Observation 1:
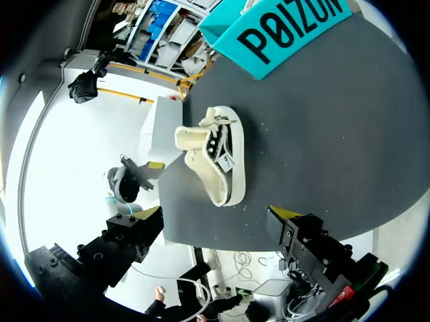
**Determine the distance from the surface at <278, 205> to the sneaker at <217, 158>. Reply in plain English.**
Close to 157 mm.

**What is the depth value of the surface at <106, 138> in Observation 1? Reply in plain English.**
The surface at <106, 138> in Observation 1 sits about 1365 mm away.

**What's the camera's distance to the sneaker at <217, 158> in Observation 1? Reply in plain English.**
Approximately 295 mm.

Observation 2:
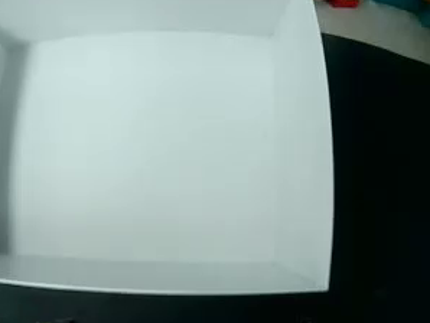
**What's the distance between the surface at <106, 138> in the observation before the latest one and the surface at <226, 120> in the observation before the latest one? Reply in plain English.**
Straight line: 1744 mm.

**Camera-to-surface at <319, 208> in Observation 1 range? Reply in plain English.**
About 178 mm.

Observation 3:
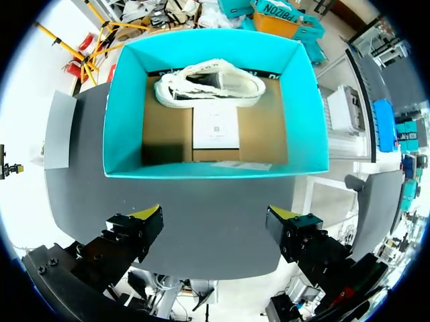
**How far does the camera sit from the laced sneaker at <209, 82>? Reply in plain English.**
284 mm or so.

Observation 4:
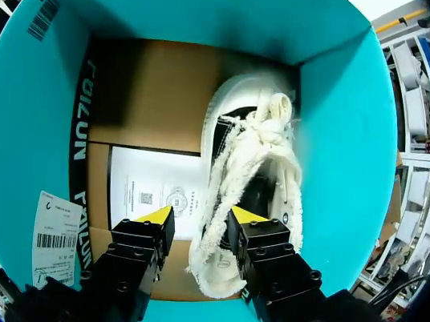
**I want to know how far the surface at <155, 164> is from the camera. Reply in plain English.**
186 mm, roughly.

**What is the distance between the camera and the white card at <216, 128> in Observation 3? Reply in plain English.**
Roughly 349 mm from the viewpoint.

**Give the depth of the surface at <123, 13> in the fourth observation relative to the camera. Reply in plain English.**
About 102 mm from the camera.

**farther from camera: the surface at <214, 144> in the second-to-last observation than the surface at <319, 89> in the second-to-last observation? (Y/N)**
Y.

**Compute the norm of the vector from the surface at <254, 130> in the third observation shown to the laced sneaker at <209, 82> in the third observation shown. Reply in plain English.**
162 mm

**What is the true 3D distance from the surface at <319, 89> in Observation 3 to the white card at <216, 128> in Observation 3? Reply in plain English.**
Close to 258 mm.

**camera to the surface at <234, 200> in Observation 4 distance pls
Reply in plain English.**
Roughly 117 mm.

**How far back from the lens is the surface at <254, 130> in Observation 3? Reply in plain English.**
That's 347 mm.

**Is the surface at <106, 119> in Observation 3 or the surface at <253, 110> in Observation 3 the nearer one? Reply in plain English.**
The surface at <106, 119> in Observation 3 is nearer.

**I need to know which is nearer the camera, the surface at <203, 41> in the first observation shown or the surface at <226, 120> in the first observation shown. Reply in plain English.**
It looks like the surface at <226, 120> in the first observation shown is nearer.

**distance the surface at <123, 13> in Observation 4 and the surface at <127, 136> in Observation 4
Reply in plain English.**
Straight line: 140 mm.

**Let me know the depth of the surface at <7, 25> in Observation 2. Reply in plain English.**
304 mm or so.

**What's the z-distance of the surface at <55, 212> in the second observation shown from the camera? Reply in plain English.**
About 322 mm.

